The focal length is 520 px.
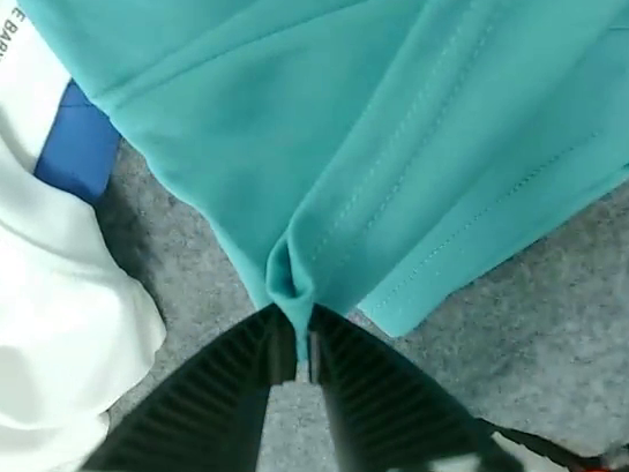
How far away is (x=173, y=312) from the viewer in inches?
8.01

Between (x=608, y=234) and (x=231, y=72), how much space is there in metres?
0.148

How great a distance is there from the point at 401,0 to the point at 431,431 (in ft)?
0.367

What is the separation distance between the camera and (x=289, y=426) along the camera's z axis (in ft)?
0.756

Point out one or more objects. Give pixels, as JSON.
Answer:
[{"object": "teal shirt", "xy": [365, 126]}]

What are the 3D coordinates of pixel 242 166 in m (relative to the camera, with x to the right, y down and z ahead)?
(-0.022, -0.021, 0.158)

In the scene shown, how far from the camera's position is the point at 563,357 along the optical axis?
0.219 m

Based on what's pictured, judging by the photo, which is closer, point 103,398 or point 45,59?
point 45,59

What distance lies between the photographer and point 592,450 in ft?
0.807

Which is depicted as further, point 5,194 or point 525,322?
point 525,322

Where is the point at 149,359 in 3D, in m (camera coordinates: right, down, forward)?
(-0.061, 0.046, 0.195)

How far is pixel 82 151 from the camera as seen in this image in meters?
0.161

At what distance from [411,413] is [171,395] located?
0.044 m

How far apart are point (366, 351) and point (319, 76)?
0.081m

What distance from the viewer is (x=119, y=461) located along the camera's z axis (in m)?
0.082

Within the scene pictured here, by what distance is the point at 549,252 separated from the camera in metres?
0.195

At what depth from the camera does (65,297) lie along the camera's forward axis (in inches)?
6.30

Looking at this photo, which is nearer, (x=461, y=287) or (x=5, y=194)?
(x=5, y=194)
